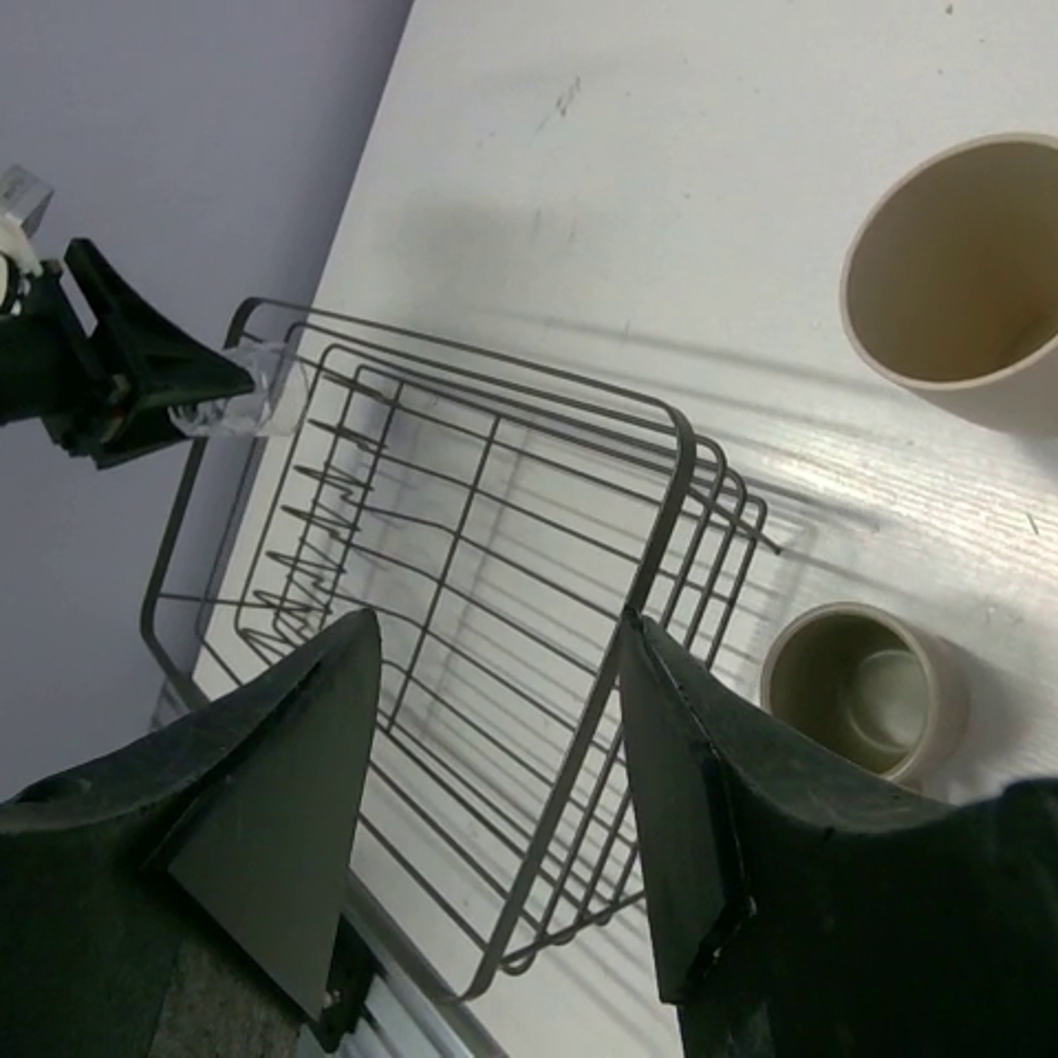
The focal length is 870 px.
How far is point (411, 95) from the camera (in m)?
0.703
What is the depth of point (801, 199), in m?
0.421
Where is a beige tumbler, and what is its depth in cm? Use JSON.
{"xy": [997, 298], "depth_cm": 31.7}
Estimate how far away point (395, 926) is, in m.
0.531
